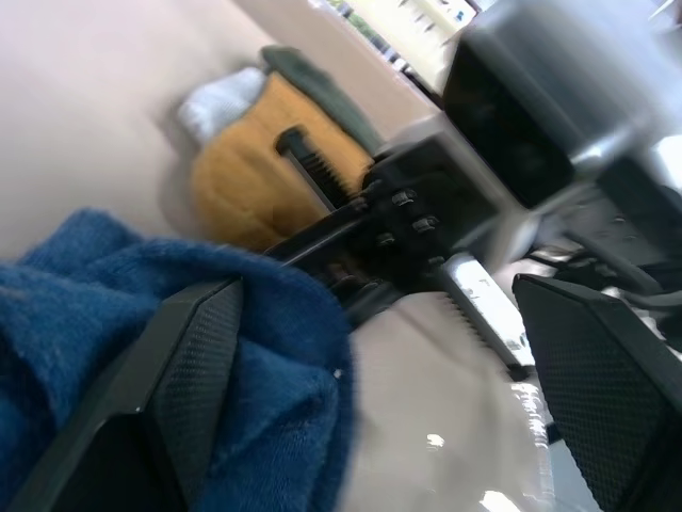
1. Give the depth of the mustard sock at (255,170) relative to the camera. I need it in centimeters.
approx. 17cm
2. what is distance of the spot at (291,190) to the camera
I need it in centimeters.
approx. 18cm
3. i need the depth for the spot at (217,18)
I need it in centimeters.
approx. 30cm
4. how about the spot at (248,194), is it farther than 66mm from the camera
yes
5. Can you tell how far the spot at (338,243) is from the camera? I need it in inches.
approx. 5in
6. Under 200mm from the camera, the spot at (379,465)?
yes
